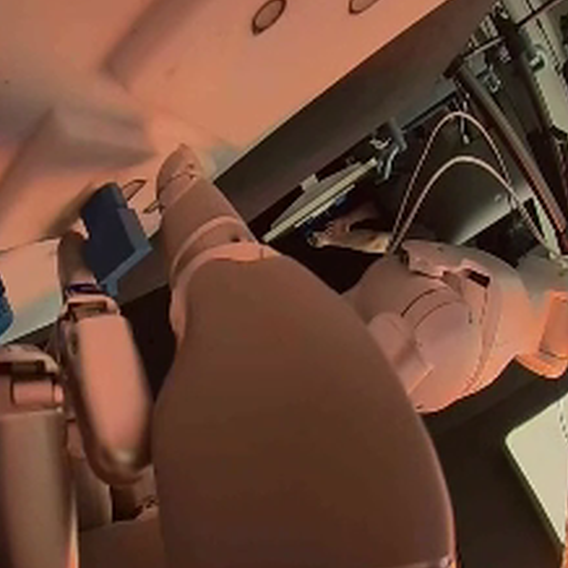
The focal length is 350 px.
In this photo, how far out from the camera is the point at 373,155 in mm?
1397

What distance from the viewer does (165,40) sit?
2.98 inches

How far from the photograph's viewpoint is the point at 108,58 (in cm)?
7.4

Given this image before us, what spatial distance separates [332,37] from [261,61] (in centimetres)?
4.0

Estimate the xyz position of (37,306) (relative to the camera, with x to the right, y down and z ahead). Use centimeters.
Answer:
(-17.4, 1.1, 20.8)

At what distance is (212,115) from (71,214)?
6.4 cm

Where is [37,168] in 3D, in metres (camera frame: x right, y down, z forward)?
(-0.066, -0.028, 0.079)

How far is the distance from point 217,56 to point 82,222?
0.079 meters

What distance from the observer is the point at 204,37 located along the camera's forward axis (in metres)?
0.084

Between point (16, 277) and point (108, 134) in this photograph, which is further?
point (16, 277)

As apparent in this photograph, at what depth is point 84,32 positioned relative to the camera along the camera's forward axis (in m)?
0.062

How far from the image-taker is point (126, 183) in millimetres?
127

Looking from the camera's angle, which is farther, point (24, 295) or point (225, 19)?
point (24, 295)

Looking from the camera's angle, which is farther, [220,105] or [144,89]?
[220,105]

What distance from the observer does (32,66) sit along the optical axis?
5.8 centimetres

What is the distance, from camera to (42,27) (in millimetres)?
52

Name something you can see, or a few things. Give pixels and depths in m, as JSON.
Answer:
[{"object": "small blue block", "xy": [113, 233], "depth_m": 0.111}]

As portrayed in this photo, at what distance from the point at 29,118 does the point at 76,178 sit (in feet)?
0.098
